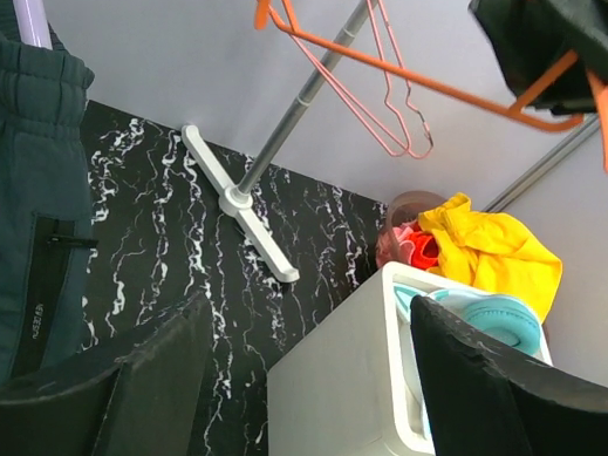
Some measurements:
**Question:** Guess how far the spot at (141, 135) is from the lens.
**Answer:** 852 mm.

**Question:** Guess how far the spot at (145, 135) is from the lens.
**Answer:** 858 mm.

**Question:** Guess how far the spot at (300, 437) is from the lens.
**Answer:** 536 mm.

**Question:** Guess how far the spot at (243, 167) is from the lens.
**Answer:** 949 mm.

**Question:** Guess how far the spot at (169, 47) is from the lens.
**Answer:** 785 mm.

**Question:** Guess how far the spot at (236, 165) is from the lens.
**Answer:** 938 mm.

